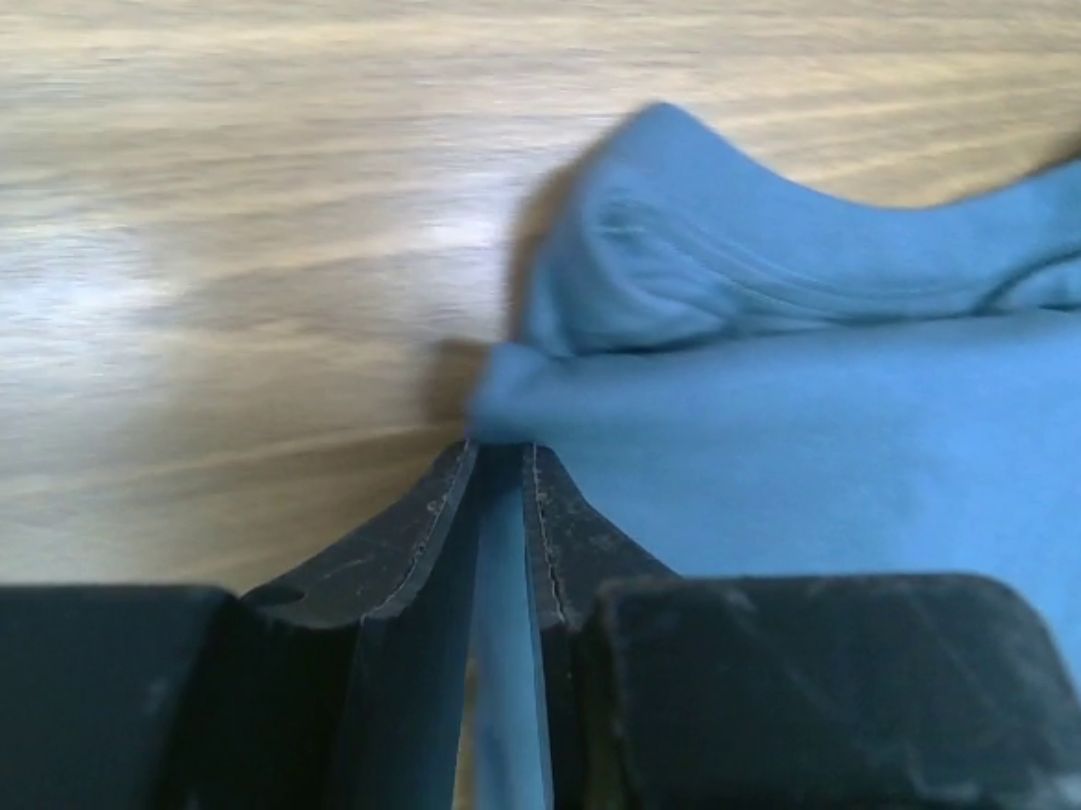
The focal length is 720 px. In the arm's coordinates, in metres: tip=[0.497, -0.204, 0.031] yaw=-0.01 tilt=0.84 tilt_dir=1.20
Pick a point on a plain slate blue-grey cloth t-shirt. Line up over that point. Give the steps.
Plain slate blue-grey cloth t-shirt: pixel (787, 378)
Going straight down, the gripper lands at: (496, 454)
Error right in the picture ~ 0.070 m
Error up in the picture ~ 0.014 m
Picture right, in the arm's axes = (cos(yaw), sin(yaw)) = (cos(-0.01), sin(-0.01)) = (1.000, -0.010)
Picture up, in the arm's axes = (-sin(yaw), cos(yaw)) = (0.010, 1.000)
Move = error right * picture right + error up * picture up = 0.070 * (1.000, -0.010) + 0.014 * (0.010, 1.000) = (0.070, 0.013) m
Target = tip + move = (0.497, -0.204) + (0.070, 0.013) = (0.567, -0.191) m
Length of the move = sqrt(0.070**2 + 0.013**2) = 0.071 m
Lined up before the move (within 0.02 m)? 0.071 >= 0.02, so no
